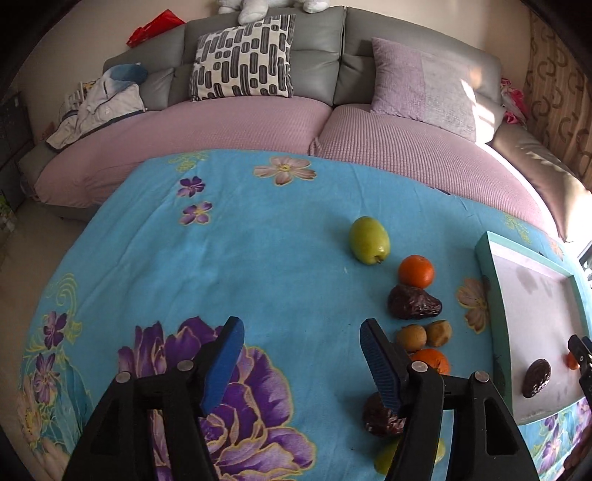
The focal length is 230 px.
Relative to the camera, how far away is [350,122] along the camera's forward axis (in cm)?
49.3

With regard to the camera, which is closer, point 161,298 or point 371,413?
point 371,413

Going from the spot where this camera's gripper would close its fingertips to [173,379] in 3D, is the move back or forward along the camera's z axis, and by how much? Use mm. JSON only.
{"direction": "back", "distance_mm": 66}

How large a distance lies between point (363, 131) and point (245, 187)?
33.0 centimetres

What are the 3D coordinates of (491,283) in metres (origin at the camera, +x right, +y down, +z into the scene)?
(0.212, 0.025, 0.185)

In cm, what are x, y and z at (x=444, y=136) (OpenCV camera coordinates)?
(40.5, -34.8, 47.1)

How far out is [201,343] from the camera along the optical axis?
160 mm

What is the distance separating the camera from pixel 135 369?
0.449 feet

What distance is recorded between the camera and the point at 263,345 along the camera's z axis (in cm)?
16.6

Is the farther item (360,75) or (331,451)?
(360,75)

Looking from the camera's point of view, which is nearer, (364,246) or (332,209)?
(364,246)

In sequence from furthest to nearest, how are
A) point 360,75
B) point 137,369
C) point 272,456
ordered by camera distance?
1. point 360,75
2. point 137,369
3. point 272,456

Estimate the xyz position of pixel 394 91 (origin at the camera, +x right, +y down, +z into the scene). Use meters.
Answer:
(0.292, -0.522, 0.509)

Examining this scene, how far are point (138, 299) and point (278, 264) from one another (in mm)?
143

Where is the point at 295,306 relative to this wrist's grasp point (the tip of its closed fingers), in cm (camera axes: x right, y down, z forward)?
(-0.3, 0.4, 5.8)

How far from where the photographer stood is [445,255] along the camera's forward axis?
23.2 cm

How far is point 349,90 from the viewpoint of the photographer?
2.216 feet

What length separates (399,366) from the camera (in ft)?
0.247

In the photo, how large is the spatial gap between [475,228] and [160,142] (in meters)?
0.671

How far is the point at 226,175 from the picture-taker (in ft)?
0.969

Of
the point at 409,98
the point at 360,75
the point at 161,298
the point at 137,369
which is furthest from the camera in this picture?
the point at 360,75

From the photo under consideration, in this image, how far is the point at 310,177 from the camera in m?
0.302

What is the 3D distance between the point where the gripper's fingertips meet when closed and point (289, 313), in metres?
0.055

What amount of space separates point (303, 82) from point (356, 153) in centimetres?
54.2

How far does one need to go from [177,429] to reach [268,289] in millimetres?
155

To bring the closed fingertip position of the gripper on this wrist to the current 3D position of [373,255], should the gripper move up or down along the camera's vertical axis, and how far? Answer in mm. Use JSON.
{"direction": "up", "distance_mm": 40}

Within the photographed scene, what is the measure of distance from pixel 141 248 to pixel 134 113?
3.570 ft
